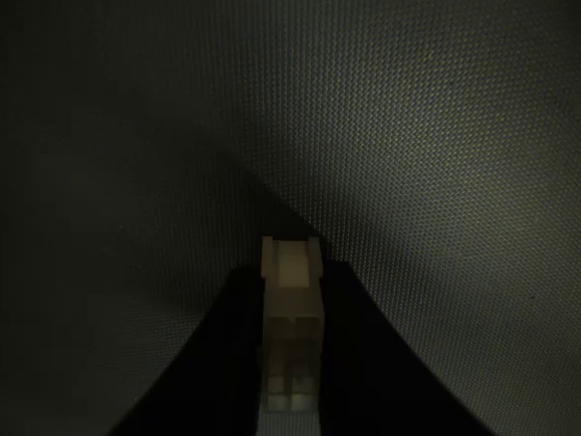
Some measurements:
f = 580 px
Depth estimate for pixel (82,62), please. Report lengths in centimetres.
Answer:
11.3 cm
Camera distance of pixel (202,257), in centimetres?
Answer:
13.2 cm
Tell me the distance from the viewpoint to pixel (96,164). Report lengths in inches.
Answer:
4.8 in
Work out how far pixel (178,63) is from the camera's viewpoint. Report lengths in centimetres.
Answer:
11.3 cm
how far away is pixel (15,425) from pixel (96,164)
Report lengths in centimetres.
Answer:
8.2 cm
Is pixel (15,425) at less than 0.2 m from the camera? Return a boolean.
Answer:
true
